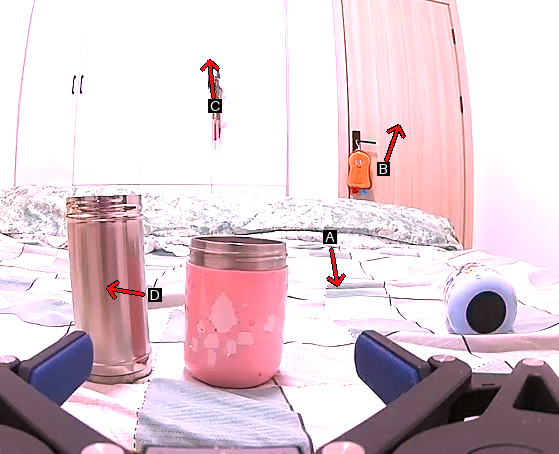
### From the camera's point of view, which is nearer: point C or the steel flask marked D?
the steel flask marked D

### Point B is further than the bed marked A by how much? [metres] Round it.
1.8 metres

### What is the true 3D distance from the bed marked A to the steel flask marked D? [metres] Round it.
0.5 metres

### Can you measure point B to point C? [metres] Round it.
1.2 metres

